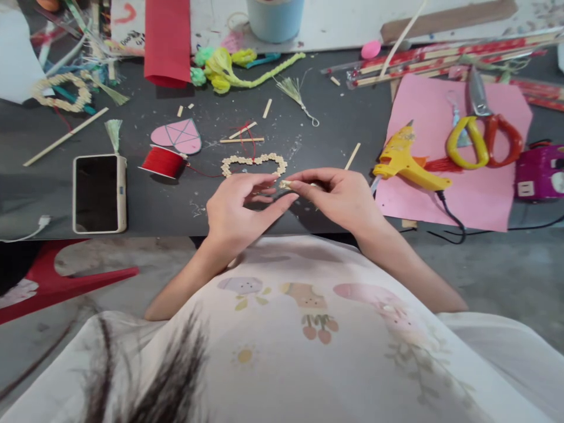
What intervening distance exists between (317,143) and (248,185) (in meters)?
0.181

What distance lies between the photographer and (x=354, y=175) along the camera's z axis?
0.198 m

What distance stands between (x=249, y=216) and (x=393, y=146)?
0.832 ft

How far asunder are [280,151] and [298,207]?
0.403ft

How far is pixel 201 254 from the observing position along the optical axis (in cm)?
22.1

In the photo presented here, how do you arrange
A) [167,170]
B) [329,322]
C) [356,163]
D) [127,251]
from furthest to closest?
[127,251], [356,163], [167,170], [329,322]

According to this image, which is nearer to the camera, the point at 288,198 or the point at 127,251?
the point at 288,198

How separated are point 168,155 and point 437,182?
0.395 m

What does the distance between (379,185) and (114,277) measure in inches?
51.70

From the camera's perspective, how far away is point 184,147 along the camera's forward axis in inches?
11.58

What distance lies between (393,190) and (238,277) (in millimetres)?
279

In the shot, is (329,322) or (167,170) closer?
(329,322)

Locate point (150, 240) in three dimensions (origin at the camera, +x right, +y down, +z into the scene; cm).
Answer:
(-75.6, 21.9, 101.7)

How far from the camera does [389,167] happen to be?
28.2cm

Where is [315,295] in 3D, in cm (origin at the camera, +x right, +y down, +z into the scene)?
(3.2, 10.8, 18.2)

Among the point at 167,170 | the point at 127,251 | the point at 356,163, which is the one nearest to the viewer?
the point at 167,170

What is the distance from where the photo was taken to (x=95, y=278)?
32.30 inches

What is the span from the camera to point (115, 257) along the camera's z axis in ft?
3.355

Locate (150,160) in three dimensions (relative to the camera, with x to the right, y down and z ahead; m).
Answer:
(-0.188, -0.097, 0.254)

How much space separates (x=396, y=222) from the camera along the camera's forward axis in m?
0.307

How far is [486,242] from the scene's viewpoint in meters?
1.096

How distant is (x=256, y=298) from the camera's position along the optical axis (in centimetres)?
17.0

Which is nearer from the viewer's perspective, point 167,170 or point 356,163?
point 167,170
